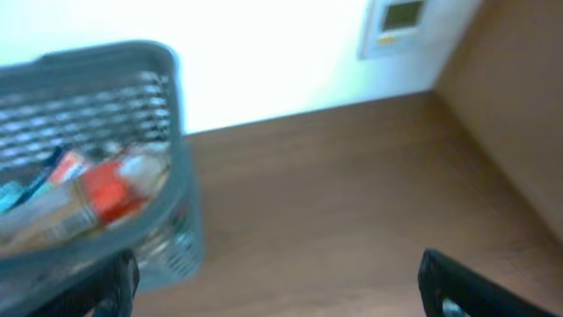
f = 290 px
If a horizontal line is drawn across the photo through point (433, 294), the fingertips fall above it.
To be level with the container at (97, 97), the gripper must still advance 35.1 centimetres.
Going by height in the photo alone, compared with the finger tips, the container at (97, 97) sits higher.
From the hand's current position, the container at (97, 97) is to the left.
